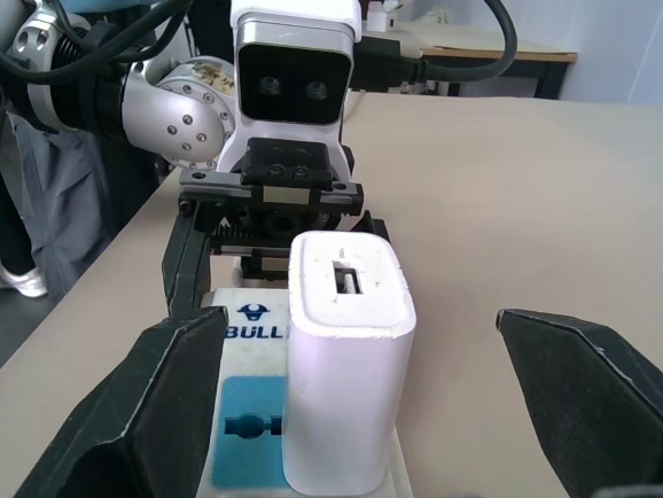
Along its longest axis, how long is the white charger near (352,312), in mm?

approx. 62 millimetres

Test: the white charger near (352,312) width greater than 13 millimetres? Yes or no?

yes

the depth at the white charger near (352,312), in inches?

approx. 3.5 inches

